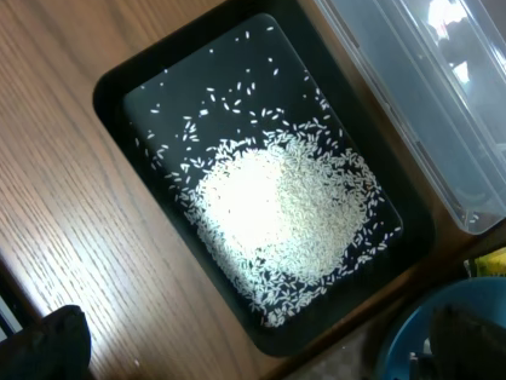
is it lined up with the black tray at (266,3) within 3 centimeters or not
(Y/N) N
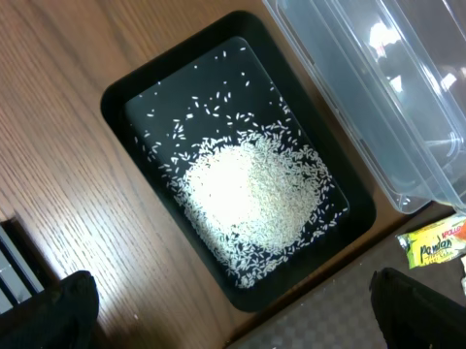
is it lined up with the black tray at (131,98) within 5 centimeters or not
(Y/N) N
